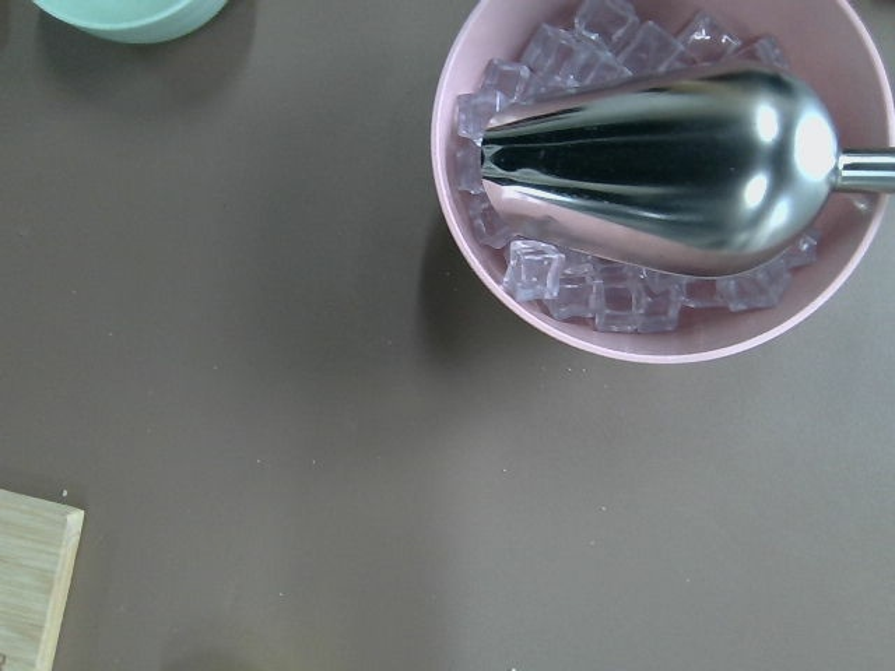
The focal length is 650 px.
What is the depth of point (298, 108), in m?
0.391
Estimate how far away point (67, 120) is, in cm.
39.7
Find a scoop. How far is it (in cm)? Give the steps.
Position in the image: (694, 171)
Endpoints: (497, 209), (839, 148)
Apparent size = sqrt((839 - 497)^2 + (209 - 148)^2) = 347 px
Actual size ≈ 14.4 cm
Distance = focal length * actual size / apparent size = 650 * 14.4 / 347 = 27.0 cm
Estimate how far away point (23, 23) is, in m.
0.402
